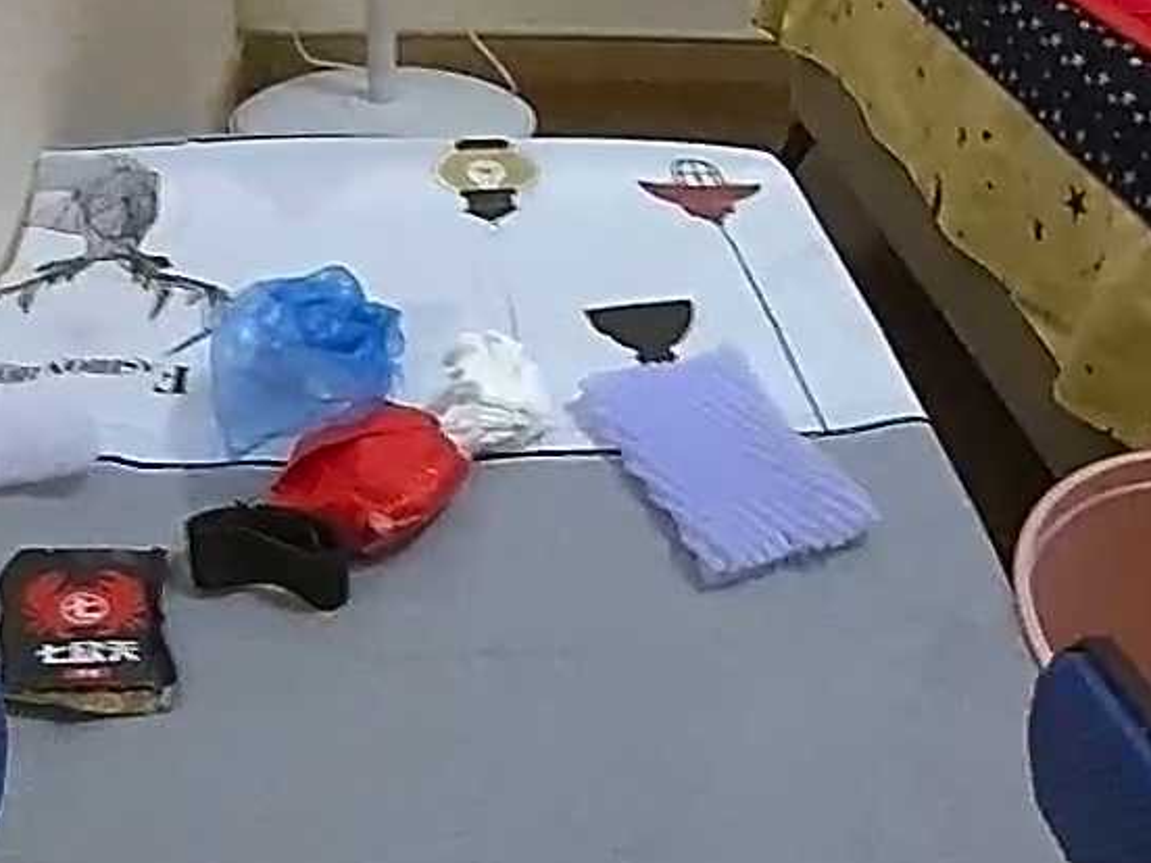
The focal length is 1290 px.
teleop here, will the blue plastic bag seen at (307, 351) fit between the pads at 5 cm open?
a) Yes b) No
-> b
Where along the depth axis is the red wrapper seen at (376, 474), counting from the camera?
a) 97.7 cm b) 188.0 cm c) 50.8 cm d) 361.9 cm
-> c
